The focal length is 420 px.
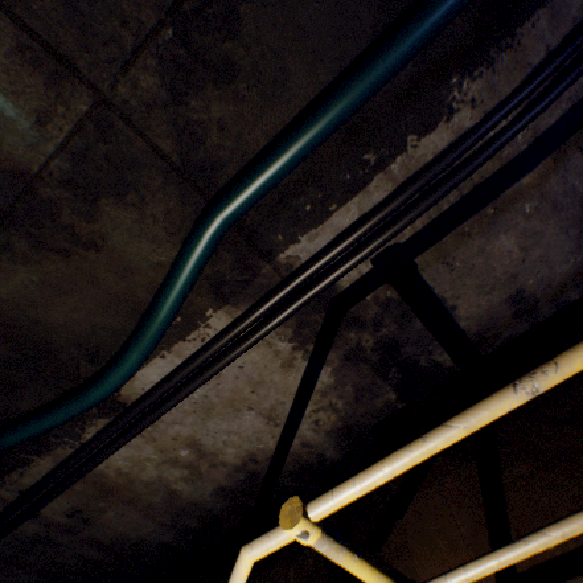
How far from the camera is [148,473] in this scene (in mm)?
2750

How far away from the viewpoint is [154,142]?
5.92 feet

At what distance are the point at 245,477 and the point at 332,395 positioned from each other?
92 centimetres

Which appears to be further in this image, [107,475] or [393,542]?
[107,475]

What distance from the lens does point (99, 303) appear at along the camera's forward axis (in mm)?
2135

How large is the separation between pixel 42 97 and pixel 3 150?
27 centimetres

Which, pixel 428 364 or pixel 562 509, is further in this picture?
pixel 428 364

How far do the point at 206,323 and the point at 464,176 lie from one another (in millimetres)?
1416

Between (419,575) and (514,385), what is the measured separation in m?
1.53

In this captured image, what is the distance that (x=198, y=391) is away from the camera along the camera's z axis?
246cm

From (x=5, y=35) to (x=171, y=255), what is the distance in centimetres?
95

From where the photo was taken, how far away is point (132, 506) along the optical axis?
9.48 feet

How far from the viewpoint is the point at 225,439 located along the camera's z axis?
265 centimetres

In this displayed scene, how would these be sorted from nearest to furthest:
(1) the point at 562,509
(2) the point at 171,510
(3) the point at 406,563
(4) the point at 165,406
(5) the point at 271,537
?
(5) the point at 271,537 < (1) the point at 562,509 < (3) the point at 406,563 < (4) the point at 165,406 < (2) the point at 171,510

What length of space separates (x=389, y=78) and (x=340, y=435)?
6.60 feet

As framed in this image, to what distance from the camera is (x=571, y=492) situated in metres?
1.67

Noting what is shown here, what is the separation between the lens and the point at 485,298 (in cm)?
231

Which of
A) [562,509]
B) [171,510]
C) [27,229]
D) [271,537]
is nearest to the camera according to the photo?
[271,537]

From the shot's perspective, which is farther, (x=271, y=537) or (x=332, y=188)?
(x=332, y=188)

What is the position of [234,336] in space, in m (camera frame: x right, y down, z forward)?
(-0.30, 0.25, 2.20)

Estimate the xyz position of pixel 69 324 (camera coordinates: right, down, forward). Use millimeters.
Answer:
(-1156, 184, 2173)

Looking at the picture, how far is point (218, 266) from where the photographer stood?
2.11 metres

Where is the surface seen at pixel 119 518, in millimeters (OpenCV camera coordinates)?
(-1280, 1700, 2942)
